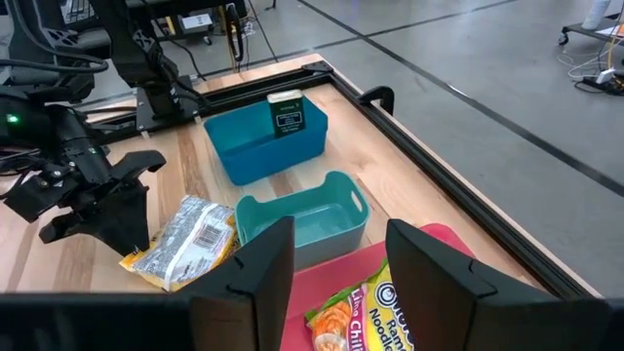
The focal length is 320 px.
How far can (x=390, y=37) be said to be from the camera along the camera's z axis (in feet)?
10.739

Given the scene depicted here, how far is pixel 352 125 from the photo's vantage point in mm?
610

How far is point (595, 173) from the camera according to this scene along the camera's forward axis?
1680 mm

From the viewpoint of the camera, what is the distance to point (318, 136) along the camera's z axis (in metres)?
0.520

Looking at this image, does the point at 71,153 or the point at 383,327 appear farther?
the point at 71,153

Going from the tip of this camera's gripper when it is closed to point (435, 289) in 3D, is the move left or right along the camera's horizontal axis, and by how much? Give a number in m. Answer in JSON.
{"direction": "right", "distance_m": 0.018}

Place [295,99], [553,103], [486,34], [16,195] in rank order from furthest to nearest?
[486,34] > [553,103] > [295,99] > [16,195]

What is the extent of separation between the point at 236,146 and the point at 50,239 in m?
0.300

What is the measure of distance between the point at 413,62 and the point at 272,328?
3054 millimetres

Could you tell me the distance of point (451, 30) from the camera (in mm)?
3294

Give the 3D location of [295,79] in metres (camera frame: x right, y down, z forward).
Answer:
(-0.040, -0.231, 0.746)

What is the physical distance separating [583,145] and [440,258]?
7.790 ft

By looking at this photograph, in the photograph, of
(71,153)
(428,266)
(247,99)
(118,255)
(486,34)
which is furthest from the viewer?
(486,34)

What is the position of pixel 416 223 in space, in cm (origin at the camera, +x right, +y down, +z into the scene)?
(14.0, 6.2, 42.6)

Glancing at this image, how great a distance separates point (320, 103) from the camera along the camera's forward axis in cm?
67.9

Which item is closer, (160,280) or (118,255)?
(160,280)

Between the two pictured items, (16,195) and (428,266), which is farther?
(16,195)

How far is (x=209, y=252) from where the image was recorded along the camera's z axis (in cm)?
37.9

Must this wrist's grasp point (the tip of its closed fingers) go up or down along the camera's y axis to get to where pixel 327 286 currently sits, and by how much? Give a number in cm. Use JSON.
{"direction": "down", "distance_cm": 9.7}

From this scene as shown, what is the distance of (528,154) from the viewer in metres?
1.831

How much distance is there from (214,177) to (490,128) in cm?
202.5

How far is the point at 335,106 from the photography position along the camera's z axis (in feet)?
2.176

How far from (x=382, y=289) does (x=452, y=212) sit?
0.205m

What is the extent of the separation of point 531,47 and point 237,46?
2.745 meters

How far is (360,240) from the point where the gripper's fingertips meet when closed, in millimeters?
297

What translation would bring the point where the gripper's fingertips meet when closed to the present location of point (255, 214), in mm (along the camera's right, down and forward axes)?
(-86, 30, 314)

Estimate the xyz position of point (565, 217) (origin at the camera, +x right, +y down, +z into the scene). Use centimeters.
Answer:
(120.3, 19.3, 149.1)
